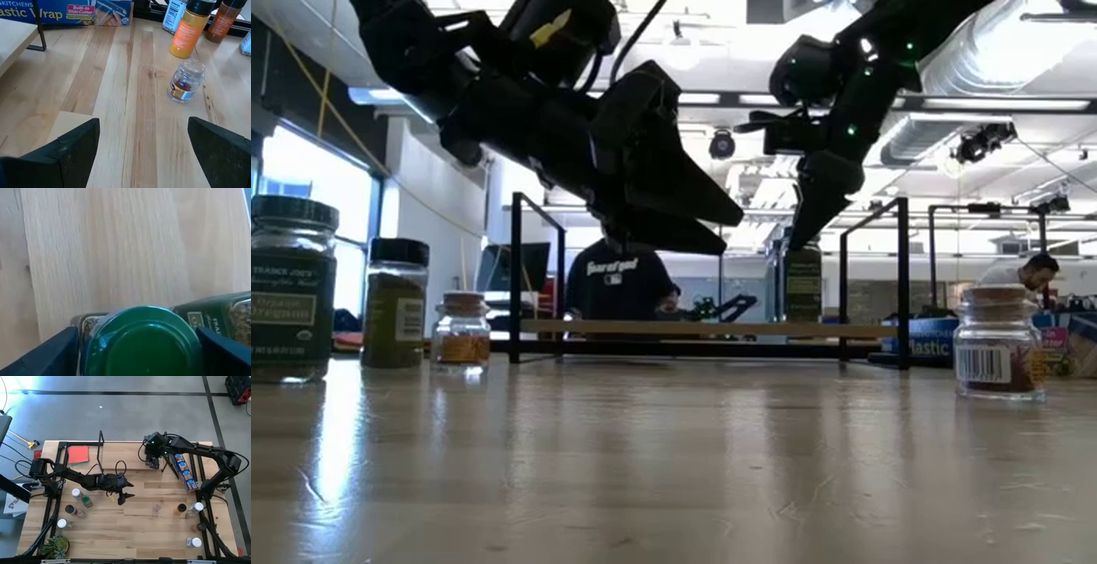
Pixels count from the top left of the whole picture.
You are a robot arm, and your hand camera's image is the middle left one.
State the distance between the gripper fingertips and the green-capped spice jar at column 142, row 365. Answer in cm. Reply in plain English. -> roughly 2.3 cm
